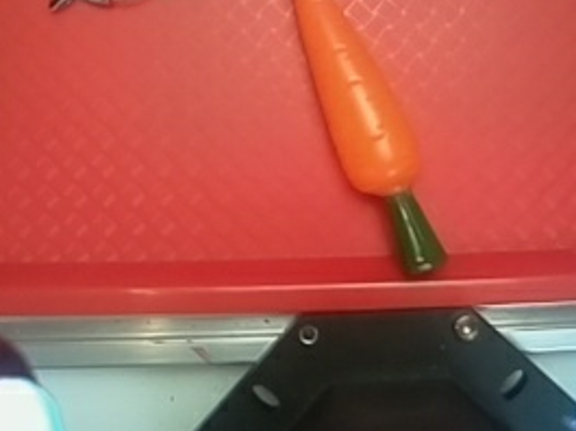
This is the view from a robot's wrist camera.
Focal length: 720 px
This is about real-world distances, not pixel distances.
Query: Distance of the spot at (124, 112) relative to the spot at (327, 271)?
Result: 10.2 centimeters
Query: How much is the distance from the spot at (427, 294) to the tray near (327, 275)?
Result: 3.9 centimeters
Query: What is the depth value of the spot at (122, 94)?
Result: 28.8 centimeters
Query: Is distance camera to the toy carrot smaller than 20 centimeters? Yes or no?
Result: no
